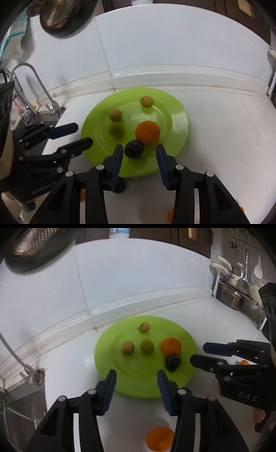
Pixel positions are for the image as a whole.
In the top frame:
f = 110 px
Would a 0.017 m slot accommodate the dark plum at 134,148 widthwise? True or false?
False

